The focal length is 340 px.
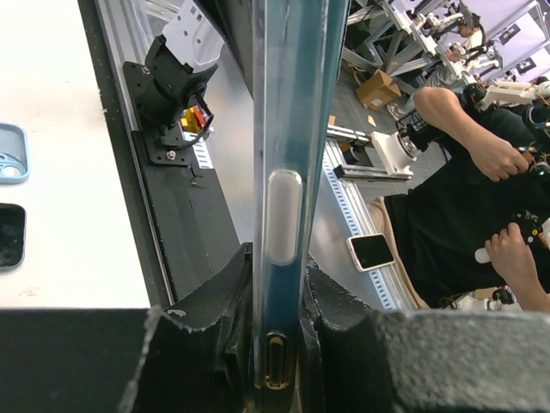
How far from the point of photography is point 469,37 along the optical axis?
314.9cm

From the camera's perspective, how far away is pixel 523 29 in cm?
317.7

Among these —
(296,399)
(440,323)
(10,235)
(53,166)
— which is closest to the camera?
(440,323)

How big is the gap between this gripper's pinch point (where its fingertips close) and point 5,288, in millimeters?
313

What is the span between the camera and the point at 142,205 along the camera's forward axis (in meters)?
0.45

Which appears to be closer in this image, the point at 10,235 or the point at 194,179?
the point at 10,235

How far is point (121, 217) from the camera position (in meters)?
0.42

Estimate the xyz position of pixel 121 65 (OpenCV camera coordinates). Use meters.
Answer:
(-0.236, -0.221, 0.513)

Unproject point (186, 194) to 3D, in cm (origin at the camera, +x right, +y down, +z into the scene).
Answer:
(-13.2, -2.3, 50.4)

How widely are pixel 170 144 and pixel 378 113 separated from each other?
10.587 ft

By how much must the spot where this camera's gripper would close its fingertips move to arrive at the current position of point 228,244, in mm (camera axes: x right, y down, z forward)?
(-72, 36, 366)

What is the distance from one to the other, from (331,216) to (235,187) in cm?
25.4

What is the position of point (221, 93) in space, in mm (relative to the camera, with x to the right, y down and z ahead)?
(-106, -228, 661)

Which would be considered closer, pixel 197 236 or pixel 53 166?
pixel 53 166

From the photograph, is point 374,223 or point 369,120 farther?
point 369,120

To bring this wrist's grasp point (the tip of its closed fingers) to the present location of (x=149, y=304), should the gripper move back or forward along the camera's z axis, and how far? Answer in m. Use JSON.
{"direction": "forward", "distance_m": 0.252}

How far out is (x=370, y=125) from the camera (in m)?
3.10

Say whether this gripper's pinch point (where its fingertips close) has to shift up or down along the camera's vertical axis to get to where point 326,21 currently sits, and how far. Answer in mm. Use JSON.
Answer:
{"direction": "up", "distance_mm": 50}

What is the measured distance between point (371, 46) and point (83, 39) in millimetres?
3403

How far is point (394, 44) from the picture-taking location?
3.24m

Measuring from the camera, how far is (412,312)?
0.03 meters

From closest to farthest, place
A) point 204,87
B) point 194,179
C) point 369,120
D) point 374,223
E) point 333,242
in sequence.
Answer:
point 204,87, point 194,179, point 333,242, point 374,223, point 369,120

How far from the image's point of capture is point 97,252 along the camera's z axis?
38.5cm

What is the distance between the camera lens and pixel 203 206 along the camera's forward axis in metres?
0.51

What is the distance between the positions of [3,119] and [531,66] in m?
4.13

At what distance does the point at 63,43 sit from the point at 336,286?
1.782 feet

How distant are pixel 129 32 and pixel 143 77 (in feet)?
0.33
